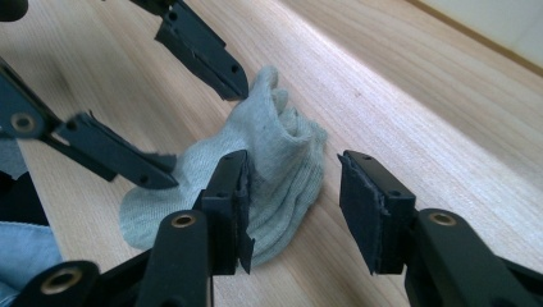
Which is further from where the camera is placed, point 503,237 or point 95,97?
point 95,97

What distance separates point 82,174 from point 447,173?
0.582 ft

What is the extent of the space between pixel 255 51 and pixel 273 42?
0.037 feet

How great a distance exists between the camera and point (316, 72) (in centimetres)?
14.3

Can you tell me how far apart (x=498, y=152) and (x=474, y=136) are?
0.035 ft

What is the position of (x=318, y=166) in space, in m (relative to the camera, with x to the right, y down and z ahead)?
(0.019, 0.006, 0.113)

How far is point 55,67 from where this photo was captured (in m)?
0.185

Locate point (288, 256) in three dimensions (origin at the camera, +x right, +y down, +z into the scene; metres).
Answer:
(0.007, 0.042, 0.114)

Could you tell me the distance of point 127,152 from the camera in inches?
3.61

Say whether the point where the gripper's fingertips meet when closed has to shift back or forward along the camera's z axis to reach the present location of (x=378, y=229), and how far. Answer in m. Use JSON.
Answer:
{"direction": "back", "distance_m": 0.042}

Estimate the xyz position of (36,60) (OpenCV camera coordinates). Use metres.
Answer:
(-0.162, -0.064, 0.191)

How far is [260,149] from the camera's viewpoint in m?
0.091

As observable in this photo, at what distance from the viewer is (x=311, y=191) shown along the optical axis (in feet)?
0.346

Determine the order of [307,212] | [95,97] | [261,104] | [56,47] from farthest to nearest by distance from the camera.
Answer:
[56,47], [95,97], [307,212], [261,104]

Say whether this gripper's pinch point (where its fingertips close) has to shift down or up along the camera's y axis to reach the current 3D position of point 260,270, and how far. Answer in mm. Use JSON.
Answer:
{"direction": "down", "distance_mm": 42}

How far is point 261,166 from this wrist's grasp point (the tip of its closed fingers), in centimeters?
2.5

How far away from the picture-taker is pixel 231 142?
0.097 meters

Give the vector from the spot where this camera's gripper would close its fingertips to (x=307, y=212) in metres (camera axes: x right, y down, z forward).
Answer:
(0.007, 0.018, 0.004)

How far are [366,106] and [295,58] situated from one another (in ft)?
0.154

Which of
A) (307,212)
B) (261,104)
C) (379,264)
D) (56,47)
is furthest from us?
(56,47)

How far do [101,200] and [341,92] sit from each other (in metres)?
0.132

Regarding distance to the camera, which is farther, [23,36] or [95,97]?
[23,36]

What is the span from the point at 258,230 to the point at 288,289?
0.101ft

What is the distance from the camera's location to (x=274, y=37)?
0.156 meters

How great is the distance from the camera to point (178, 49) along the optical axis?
0.105 metres

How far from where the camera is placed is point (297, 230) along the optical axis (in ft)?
0.379
